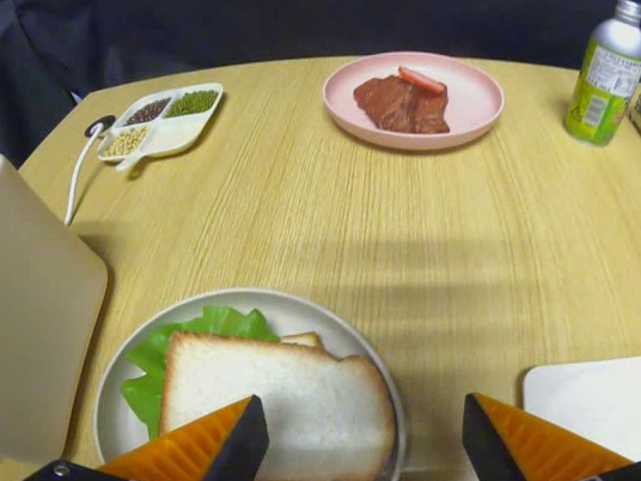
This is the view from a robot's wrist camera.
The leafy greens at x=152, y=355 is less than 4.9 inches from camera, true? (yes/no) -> No
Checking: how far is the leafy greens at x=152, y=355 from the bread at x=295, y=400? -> Roughly 4.3 inches
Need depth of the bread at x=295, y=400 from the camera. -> Roughly 7.6 inches
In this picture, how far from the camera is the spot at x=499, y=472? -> Roughly 3.5 inches
